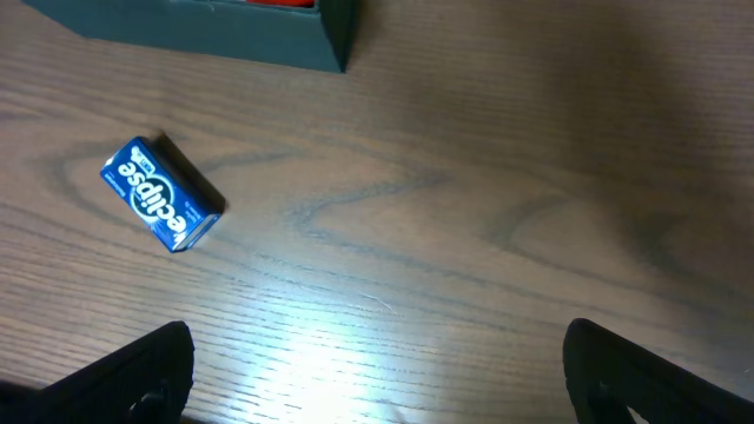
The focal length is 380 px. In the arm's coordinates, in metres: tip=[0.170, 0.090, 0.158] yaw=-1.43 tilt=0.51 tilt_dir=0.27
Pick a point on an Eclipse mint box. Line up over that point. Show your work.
Eclipse mint box: pixel (161, 192)
Spot straight below the gripper: (391, 279)
Offset right in the image ≈ -0.151 m
Offset up in the image ≈ 0.058 m
Image right, in the arm's axes = (cos(yaw), sin(yaw)) = (cos(-1.43), sin(-1.43)) = (0.140, -0.990)
Image up, in the arm's axes = (-sin(yaw), cos(yaw)) = (0.990, 0.140)
Move = offset right · image right + offset up · image up = -0.151 · (0.140, -0.990) + 0.058 · (0.990, 0.140) = (0.036, 0.158) m
Target = tip + move = (0.170, 0.090) + (0.036, 0.158) = (0.206, 0.248) m
Length of the move = √(0.036² + 0.158²) = 0.162 m
Lined up before moving (within 0.02 m)? 0.162 ≥ 0.02, so no
